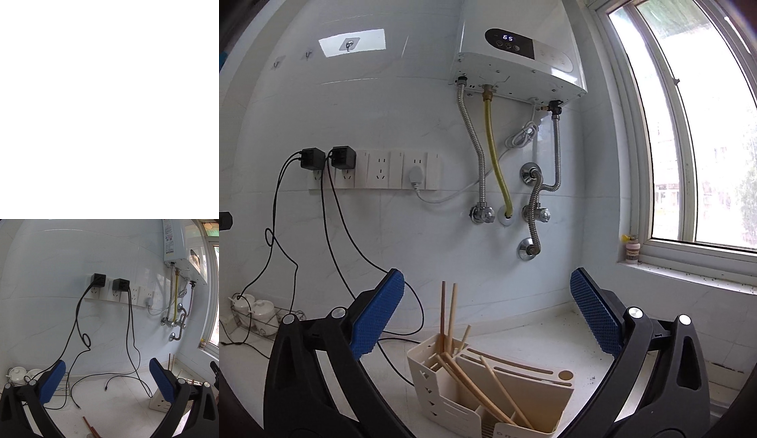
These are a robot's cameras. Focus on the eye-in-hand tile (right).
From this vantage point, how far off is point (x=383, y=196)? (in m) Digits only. 0.436
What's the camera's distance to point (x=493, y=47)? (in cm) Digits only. 32.9
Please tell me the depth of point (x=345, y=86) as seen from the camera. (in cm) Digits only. 37.5
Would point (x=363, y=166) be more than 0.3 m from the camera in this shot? Yes
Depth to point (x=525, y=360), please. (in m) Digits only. 0.402
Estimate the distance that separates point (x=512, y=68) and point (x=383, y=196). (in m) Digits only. 0.411
